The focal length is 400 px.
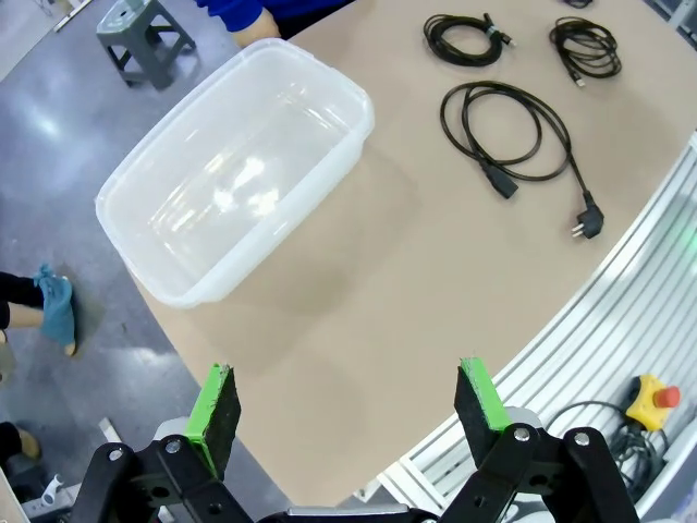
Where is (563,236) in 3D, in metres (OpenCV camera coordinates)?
(0.299, -0.045, 0.486)

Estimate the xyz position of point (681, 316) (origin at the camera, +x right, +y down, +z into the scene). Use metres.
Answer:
(0.665, 0.093, 0.577)

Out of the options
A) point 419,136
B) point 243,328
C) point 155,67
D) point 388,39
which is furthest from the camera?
point 155,67

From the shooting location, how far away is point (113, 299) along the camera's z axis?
1.493 meters

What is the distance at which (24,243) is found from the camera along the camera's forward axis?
159.2cm

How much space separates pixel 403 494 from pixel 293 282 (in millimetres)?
391

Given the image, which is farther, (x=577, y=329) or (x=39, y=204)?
(x=39, y=204)

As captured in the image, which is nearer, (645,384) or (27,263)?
(645,384)

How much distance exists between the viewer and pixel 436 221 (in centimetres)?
50.6

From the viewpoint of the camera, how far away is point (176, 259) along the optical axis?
509mm

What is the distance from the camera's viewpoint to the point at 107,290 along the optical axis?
150.2 centimetres

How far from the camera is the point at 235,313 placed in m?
0.501

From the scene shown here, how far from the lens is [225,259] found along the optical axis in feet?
1.309

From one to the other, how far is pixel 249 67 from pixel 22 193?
6.838 feet

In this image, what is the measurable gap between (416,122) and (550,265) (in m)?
0.275

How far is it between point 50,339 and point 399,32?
6.204ft

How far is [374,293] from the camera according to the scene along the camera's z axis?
49.2 centimetres

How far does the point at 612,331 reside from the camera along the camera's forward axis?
0.591 meters

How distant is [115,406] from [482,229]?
1.593 metres

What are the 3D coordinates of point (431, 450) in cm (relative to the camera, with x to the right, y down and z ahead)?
(13.9, 29.4, 58.6)

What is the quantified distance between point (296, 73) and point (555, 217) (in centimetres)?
40.5

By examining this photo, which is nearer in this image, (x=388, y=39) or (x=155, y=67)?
(x=388, y=39)

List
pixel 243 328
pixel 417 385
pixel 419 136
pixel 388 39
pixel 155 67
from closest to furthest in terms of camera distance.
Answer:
pixel 417 385
pixel 243 328
pixel 419 136
pixel 388 39
pixel 155 67
